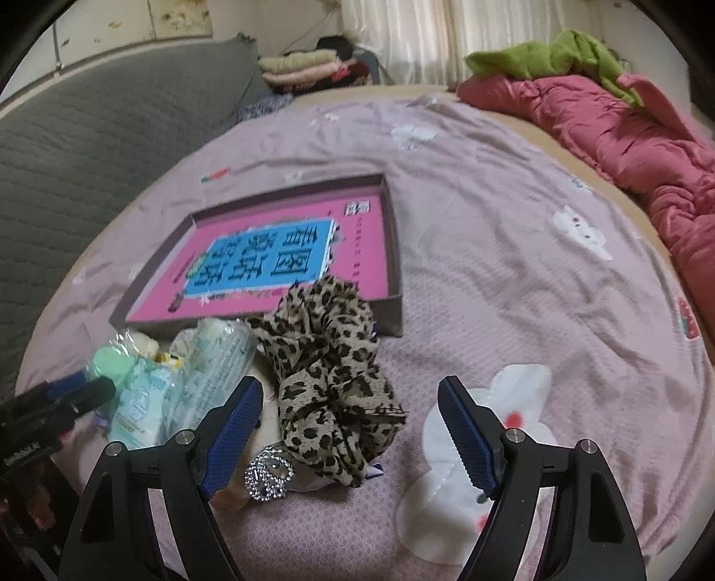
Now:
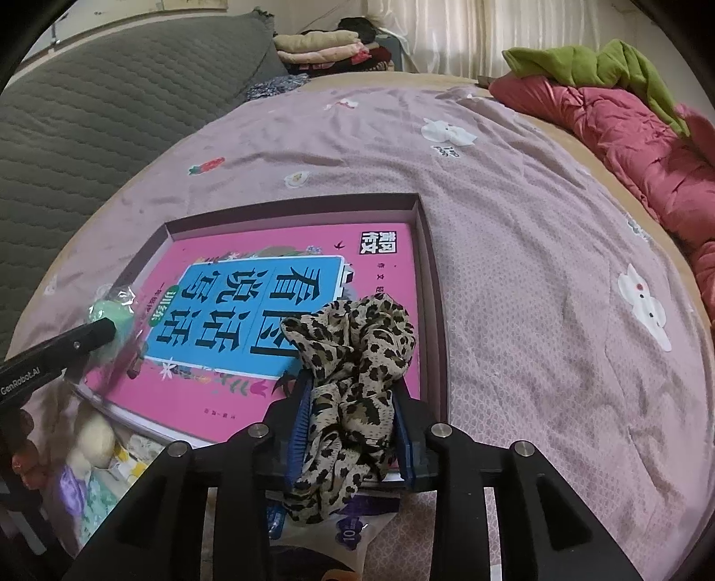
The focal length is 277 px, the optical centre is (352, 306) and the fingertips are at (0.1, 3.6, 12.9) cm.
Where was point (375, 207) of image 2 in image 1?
[353, 186]
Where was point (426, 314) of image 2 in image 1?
[389, 237]
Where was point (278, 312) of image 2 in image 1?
[289, 251]
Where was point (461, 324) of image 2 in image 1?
[415, 243]
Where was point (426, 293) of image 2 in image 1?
[389, 227]
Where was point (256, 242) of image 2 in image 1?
[267, 217]
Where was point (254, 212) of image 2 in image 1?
[262, 199]
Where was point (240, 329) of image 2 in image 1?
[262, 264]
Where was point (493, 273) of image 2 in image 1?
[441, 215]
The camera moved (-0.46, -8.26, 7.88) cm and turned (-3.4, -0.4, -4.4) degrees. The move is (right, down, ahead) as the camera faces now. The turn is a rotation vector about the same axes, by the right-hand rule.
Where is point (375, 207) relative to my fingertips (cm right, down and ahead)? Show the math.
In image 1: (353, 186)
Lens distortion: too large to triangulate
Depth ≈ 24.8 cm
Right of the camera ≈ 2.1 cm
Down from the camera ≈ -9.3 cm
Offset = (right, down, depth) - fingertips = (2.1, -9.3, 24.8) - (0.1, 3.6, 12.9) = (2.0, -12.9, 11.9) cm
Between the fingers? no
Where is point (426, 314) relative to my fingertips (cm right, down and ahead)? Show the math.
In image 1: (389, 237)
Lens distortion: small
Corrected for the turn = (389, 237) rotated by (3.4, 0.4, 4.4) degrees = (398, 222)
Shift in y = 222 - 314 = -92 px
Pixels from centre = 222 - 306 = -84 px
Depth = (focal length * move down - pixels from centre * move ahead) / shift = (277 * (-8.26) - (-84) * 7.88) / (-92) = (-2288.02 - (-661.92)) / (-92) = -1626.1 / (-92) = 17.7 cm
Right of the camera ≈ 4.9 cm
Down from the camera ≈ 0.5 cm
Offset = (right, down, depth) - fingertips = (4.9, 0.5, 17.7) - (0.1, 3.6, 12.9) = (4.8, -3.1, 4.8) cm
Between the fingers? no
